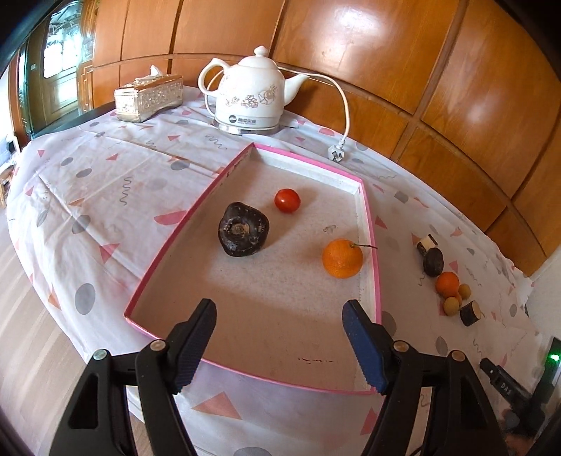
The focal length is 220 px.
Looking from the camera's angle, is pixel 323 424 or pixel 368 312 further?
pixel 368 312

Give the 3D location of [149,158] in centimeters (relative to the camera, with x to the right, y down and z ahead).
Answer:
(-20.7, -13.8, 28.2)

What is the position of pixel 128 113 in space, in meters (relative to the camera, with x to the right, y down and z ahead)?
(-0.369, -0.321, 0.359)

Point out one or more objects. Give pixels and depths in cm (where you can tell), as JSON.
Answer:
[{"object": "thin stalk", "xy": [365, 246]}, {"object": "small red tomato", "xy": [286, 200], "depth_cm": 24.1}, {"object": "shiny tissue box", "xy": [149, 98], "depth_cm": 35.9}, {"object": "round stem scar", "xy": [244, 229], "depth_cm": 19.0}]

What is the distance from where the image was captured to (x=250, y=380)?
0.444ft

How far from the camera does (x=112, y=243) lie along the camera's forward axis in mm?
174

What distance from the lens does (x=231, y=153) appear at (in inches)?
13.02

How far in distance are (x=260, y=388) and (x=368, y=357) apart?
9.6cm

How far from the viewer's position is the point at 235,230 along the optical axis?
19.0cm

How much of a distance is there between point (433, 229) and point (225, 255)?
390 mm

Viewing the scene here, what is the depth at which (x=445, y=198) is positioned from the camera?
43.5 centimetres

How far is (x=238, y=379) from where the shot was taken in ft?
0.439

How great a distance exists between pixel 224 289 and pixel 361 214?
201mm

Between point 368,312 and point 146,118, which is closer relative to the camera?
point 368,312

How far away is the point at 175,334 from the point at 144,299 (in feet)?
0.268

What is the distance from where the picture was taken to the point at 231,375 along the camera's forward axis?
135mm

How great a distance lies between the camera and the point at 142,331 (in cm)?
11.4

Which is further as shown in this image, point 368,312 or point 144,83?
point 144,83
